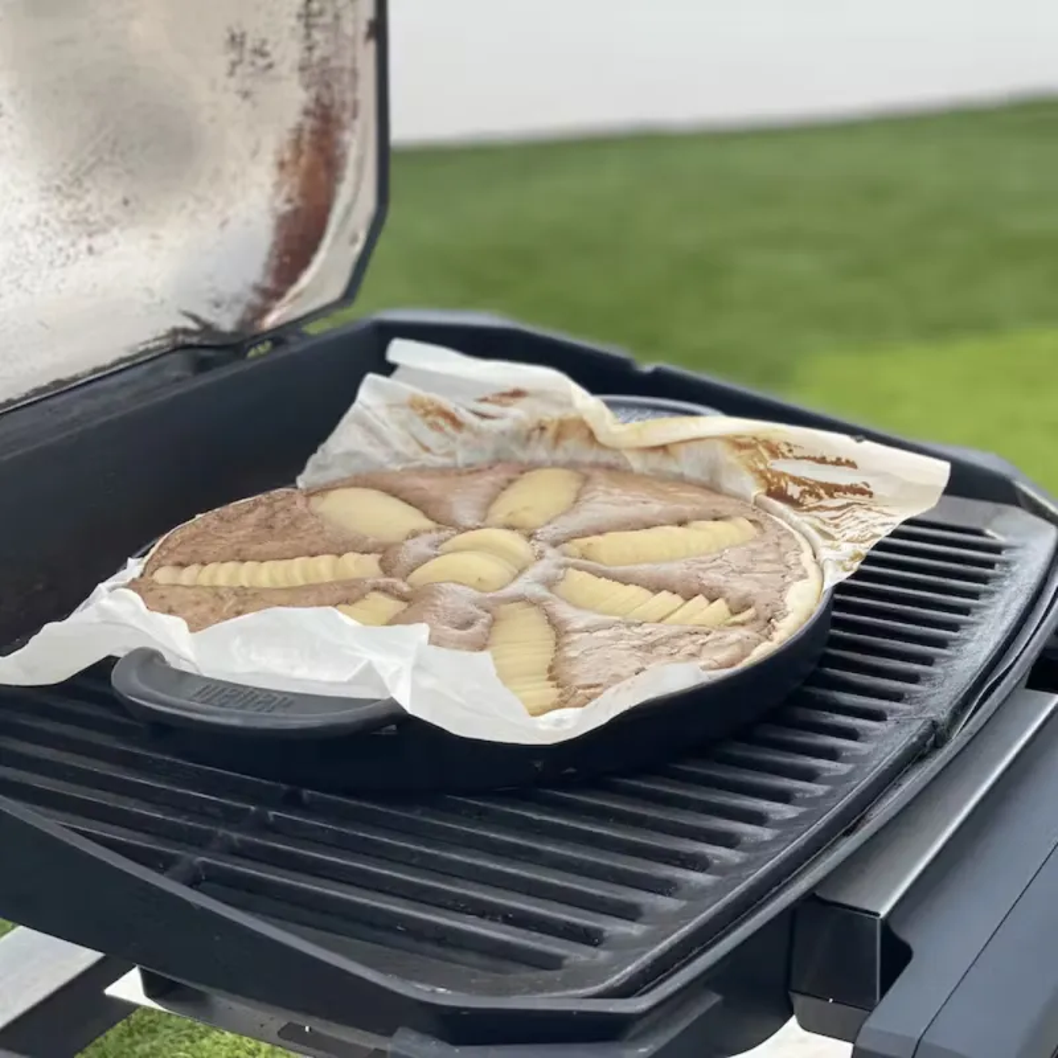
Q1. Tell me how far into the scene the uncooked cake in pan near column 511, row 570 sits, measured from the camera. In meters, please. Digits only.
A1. 1.029

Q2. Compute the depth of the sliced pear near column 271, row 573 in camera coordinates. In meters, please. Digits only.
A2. 1.036

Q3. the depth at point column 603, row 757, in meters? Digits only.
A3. 0.897

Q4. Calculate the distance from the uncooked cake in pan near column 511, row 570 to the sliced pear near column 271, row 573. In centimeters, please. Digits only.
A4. 10.6

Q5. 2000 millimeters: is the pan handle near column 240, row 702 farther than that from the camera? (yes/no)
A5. No.

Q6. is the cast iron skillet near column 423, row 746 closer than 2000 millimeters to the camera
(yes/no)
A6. Yes.

